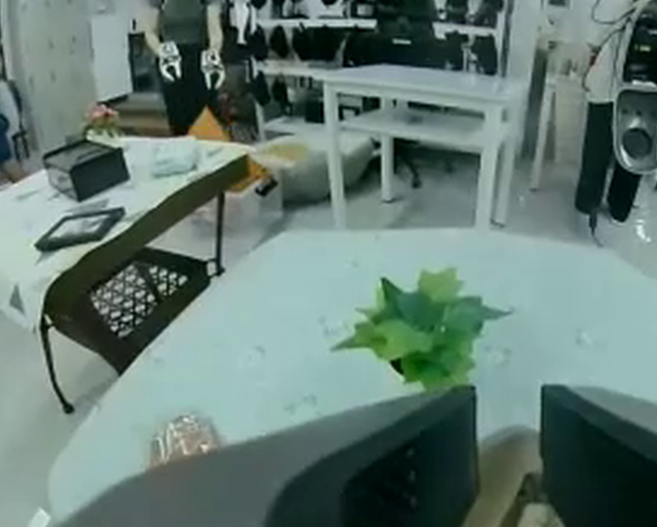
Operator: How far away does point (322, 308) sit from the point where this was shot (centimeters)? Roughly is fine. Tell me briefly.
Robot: Point (322, 308) lies at roughly 38 centimeters from the camera.
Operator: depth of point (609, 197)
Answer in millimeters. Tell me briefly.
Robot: Point (609, 197) lies at roughly 1605 millimeters from the camera.
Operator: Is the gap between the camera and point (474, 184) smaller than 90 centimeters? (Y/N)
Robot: N
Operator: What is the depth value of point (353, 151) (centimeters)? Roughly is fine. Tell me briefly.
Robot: Point (353, 151) appears at a camera distance of 213 centimeters.
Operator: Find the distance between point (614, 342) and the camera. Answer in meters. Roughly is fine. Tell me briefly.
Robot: Point (614, 342) appears at a camera distance of 0.27 meters.
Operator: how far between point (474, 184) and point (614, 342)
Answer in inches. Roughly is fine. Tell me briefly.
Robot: The Euclidean distance from point (474, 184) to point (614, 342) measures 84 inches.
